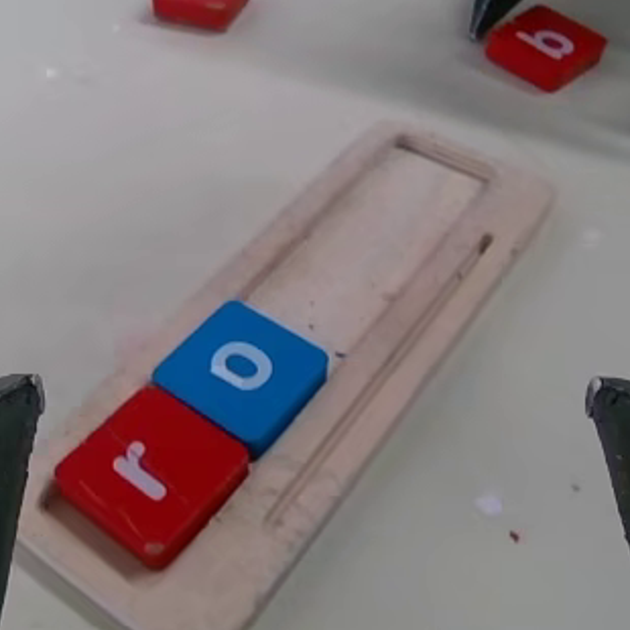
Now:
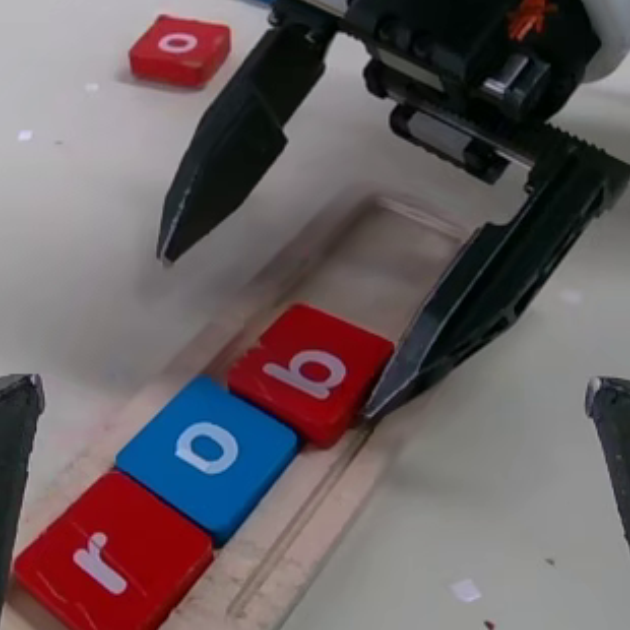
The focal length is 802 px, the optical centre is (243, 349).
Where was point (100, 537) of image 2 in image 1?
[138, 446]
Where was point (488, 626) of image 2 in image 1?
[514, 539]
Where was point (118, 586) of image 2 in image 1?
[158, 492]
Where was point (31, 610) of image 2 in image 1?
[71, 518]
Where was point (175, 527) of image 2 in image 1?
[212, 439]
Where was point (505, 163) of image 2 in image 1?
moved
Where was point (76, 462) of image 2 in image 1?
[112, 378]
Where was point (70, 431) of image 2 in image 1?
[104, 350]
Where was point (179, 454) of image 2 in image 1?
[214, 371]
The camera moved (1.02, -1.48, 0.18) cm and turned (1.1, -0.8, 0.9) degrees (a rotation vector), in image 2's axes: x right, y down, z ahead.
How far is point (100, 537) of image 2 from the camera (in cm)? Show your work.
Match in image 1: (138, 446)
Lens distortion: small
With the camera's turn undone = (138, 446) rotated by (-1.1, 0.8, -0.9) degrees = (151, 463)
Shift in y = 463 - 537 = -74 px
Pixels from centre = 463 - 349 = 114 px
Depth = (focal length * move down - pixels from centre * move ahead) / shift = (802 * (-1.48) - 114 * 0.18) / (-74) = (-1186.96 - 20.52) / (-74) = -1207.48 / (-74) = 16.3 cm
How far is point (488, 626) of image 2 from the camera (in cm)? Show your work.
Match in image 1: (514, 539)
Lens distortion: small
With the camera's turn undone = (514, 539) rotated by (-1.1, 0.8, -0.9) degrees = (531, 552)
Shift in y = 552 - 626 = -74 px
Pixels from centre = 552 - 349 = 203 px
Depth = (focal length * move down - pixels from centre * move ahead) / shift = (802 * (-1.48) - 203 * 0.18) / (-74) = (-1186.96 - 36.54) / (-74) = -1223.5 / (-74) = 16.5 cm
